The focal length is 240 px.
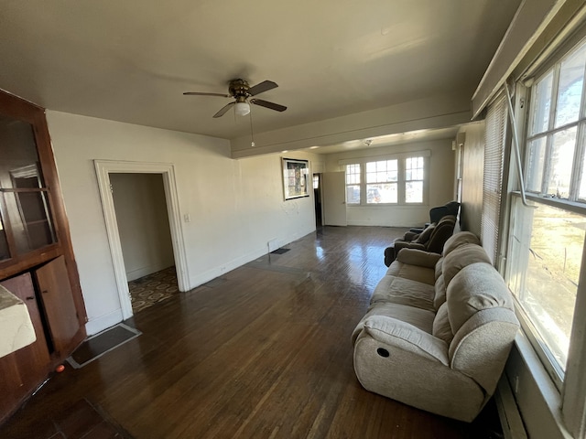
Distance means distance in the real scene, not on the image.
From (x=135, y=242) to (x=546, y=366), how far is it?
517 cm

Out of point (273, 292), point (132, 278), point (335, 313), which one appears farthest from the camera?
point (132, 278)

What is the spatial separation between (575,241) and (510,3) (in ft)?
3.99

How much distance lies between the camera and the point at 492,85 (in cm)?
161

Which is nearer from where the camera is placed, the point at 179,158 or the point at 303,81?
the point at 303,81

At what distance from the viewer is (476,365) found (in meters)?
1.33

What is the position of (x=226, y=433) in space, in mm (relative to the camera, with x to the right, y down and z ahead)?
(-420, 1351, 1539)

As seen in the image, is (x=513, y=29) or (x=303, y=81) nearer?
(x=513, y=29)

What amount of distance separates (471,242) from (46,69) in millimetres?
3688

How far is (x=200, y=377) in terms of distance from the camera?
2.00 m

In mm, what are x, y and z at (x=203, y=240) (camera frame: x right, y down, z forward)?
(-1442, 348, 3934)

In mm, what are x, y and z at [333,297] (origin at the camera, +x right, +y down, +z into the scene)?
(530, 1019, 3170)

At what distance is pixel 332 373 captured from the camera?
6.38 feet

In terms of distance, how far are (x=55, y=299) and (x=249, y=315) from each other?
182cm

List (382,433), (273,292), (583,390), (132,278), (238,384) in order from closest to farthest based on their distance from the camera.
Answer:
(583,390), (382,433), (238,384), (273,292), (132,278)

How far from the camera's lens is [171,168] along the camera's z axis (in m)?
3.42

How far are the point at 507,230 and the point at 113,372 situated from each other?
3333mm

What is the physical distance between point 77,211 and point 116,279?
886mm

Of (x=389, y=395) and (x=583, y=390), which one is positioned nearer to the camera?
(x=583, y=390)

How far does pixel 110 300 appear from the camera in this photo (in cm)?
286

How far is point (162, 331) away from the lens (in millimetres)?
2674

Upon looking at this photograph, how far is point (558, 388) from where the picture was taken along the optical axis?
1.01 m

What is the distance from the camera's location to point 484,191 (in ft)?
7.48
